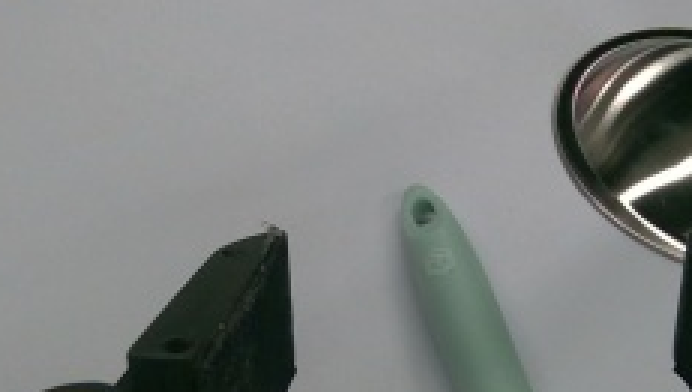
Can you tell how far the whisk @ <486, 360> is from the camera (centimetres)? 19.8
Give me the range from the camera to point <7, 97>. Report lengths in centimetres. 30.9
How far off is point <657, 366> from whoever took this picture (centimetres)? 21.9
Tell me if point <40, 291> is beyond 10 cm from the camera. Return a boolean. true
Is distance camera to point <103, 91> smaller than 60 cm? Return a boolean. true
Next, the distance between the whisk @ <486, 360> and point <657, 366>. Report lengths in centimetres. 7.1
